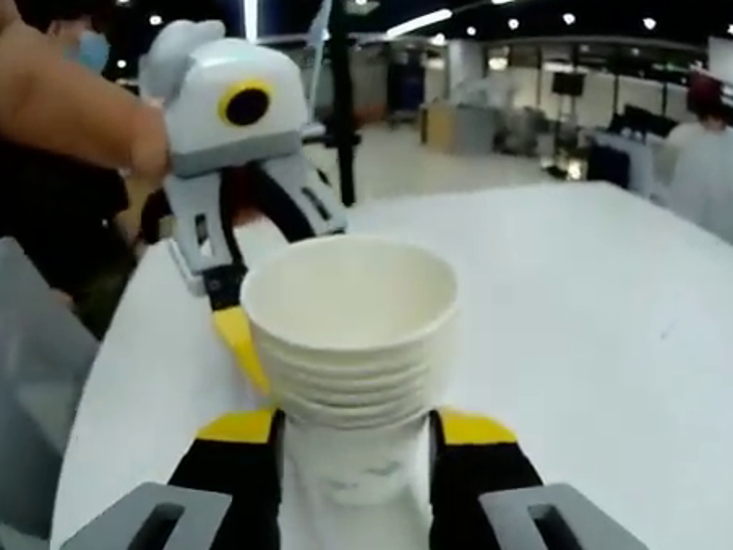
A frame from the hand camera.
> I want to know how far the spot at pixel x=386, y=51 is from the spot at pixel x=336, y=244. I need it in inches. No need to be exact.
That's roughly 254 in.
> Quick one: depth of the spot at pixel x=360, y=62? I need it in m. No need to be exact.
Estimated at 5.37 m.
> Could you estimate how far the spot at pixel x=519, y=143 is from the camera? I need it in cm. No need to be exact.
It's 504 cm away.
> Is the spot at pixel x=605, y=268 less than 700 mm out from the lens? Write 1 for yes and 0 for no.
1
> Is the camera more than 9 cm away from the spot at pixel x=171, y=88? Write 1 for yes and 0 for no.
1
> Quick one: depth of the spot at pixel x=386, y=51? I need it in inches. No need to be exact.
204 in from the camera.
